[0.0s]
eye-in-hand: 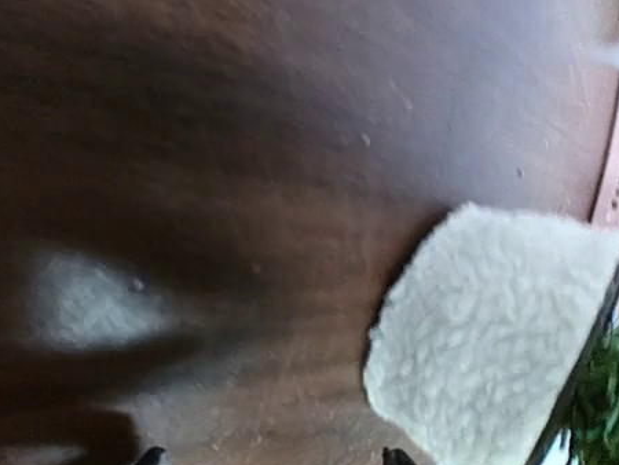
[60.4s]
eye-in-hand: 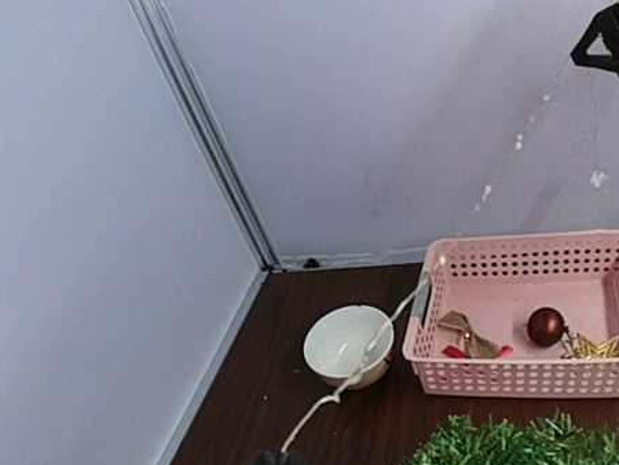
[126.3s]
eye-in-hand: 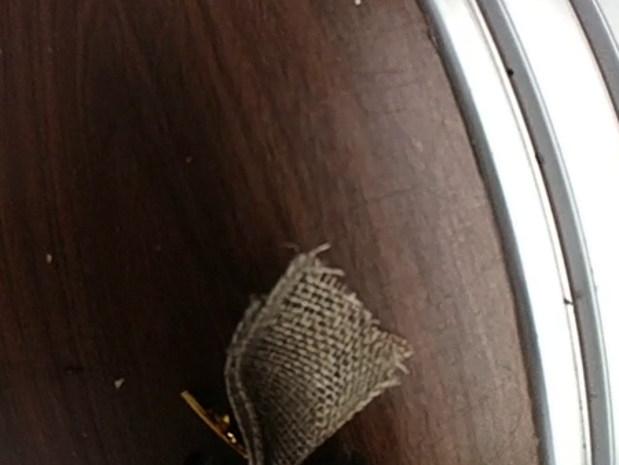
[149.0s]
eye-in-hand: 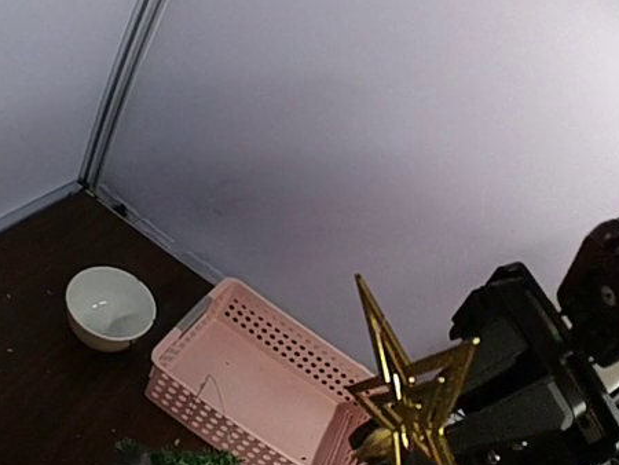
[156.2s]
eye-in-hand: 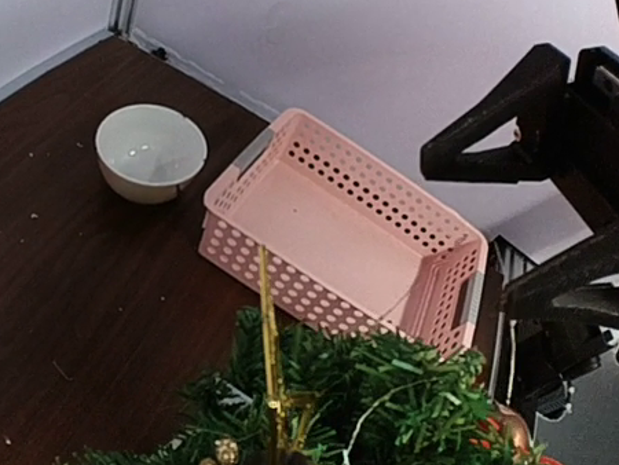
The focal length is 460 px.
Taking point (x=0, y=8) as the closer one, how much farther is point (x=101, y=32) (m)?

0.21 meters

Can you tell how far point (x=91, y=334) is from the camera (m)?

0.37 meters

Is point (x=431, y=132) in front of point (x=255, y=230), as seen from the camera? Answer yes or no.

No

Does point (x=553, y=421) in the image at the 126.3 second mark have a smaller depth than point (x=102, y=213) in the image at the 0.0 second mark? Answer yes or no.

No

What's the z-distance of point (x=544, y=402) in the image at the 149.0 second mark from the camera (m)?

0.16 meters

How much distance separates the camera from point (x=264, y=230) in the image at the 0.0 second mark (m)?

0.10 meters

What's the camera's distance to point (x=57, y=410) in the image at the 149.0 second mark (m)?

0.44 meters

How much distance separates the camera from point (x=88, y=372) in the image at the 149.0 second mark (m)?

0.50 meters

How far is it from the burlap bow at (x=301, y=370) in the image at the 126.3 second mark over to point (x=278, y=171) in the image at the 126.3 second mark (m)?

0.05 meters

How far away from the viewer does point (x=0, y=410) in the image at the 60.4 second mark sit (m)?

0.39 meters

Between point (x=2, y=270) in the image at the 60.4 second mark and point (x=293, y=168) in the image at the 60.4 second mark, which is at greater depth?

Point (x=293, y=168) in the image at the 60.4 second mark

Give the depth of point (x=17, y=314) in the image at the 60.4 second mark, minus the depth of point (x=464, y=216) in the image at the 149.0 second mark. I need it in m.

-0.23 meters

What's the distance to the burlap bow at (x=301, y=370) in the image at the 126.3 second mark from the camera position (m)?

0.10 meters

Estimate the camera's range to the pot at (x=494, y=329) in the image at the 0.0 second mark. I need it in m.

0.12 meters

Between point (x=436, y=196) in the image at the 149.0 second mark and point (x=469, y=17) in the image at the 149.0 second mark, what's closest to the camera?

Point (x=469, y=17) in the image at the 149.0 second mark

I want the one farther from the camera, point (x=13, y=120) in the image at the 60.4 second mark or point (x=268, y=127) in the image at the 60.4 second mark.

Point (x=268, y=127) in the image at the 60.4 second mark

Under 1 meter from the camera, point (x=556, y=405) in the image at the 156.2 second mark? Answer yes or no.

Yes

